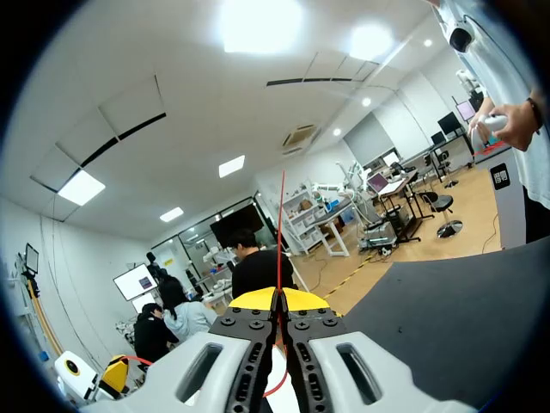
how far away is point x=210, y=127 from the camera in this shot 2.15 metres
For this image, determine the depth of point x=337, y=153. 5.37 metres
Length of the straight line joining point x=210, y=127 and point x=337, y=153? 4.30 metres
which is nearer, point x=265, y=181 or point x=151, y=88 point x=151, y=88
For this image, determine the depth of point x=277, y=107. 2.47 metres
Camera distance of point x=227, y=104? 1.89 metres
How far from the camera would you say point x=289, y=151 is? 4.54 metres
